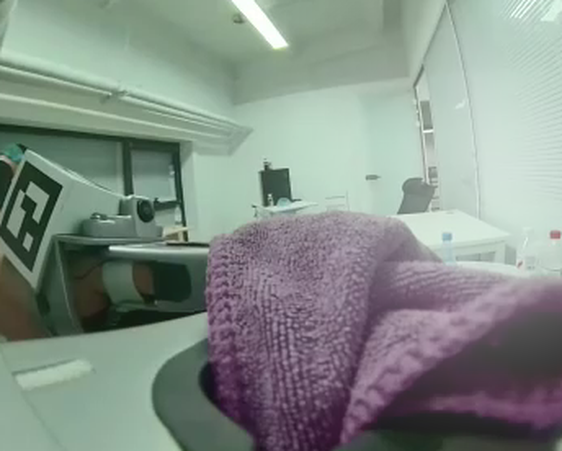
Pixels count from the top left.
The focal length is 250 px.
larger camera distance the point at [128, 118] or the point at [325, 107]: The point at [325, 107]
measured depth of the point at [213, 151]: 4.03m
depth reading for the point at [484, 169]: 1.29m
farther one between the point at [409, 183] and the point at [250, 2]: The point at [409, 183]
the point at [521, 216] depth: 0.92m
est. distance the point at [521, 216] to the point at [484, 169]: 0.52m
